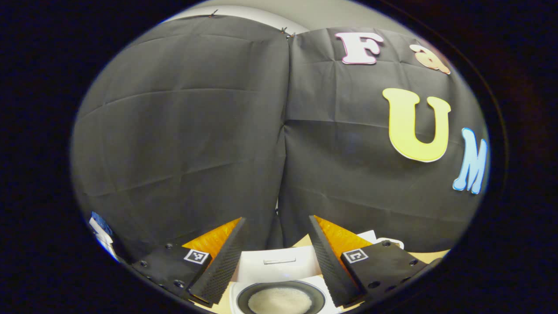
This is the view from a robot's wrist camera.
viewer distance to point 171,174: 0.445 metres.
point 236,119 to point 305,196 straight line: 0.607 metres.
3D dist point 258,79 to point 289,153: 0.495 metres.
distance from camera to point 305,196: 0.789 metres.
distance point 171,174 to point 195,102: 0.350 metres.
more distant: point 236,119 or point 195,102: Point 236,119.
